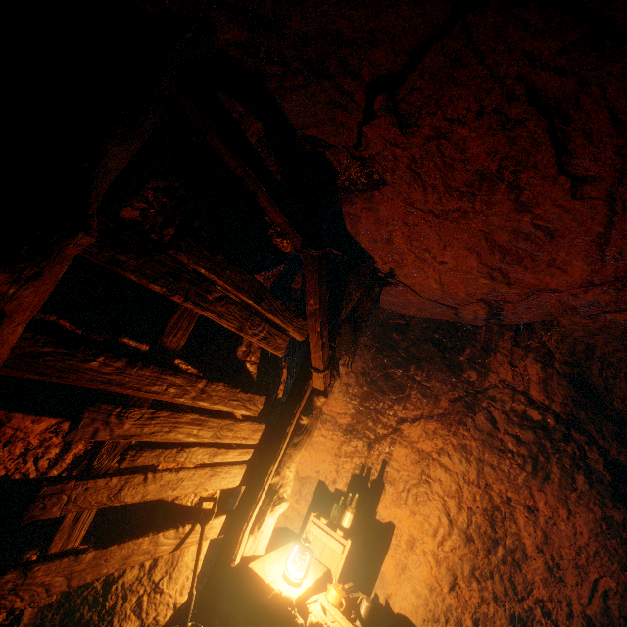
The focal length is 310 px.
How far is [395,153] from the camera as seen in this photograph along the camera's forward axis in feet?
7.77

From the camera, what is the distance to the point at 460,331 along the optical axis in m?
5.23

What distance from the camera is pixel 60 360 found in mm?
1723

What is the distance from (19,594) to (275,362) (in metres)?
2.68

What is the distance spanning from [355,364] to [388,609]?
337cm

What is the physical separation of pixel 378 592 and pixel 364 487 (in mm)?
1294

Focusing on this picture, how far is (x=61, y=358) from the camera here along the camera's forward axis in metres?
1.72

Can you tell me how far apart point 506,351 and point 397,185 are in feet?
10.2

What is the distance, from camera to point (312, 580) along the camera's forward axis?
3.65 meters

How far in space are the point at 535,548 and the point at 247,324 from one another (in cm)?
451

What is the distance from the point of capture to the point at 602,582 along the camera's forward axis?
363 centimetres

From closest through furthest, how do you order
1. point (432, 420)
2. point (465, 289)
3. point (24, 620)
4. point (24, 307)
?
point (24, 307)
point (24, 620)
point (465, 289)
point (432, 420)

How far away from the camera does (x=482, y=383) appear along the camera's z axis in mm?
4758

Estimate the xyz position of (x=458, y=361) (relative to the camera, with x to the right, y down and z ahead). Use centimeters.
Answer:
(237, 79, 513)

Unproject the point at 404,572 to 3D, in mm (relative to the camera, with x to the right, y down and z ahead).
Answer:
(1238, 3539, 4281)

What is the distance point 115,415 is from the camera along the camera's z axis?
6.84 feet

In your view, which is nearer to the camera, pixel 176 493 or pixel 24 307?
pixel 24 307

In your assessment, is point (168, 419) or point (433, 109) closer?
point (433, 109)

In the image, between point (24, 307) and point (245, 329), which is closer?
point (24, 307)

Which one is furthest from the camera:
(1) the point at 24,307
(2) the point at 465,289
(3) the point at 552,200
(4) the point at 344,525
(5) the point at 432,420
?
(5) the point at 432,420

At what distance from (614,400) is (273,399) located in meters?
4.36

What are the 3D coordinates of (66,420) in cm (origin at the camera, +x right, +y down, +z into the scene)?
(-193, 84, 245)

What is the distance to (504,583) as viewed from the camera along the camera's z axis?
3887 millimetres
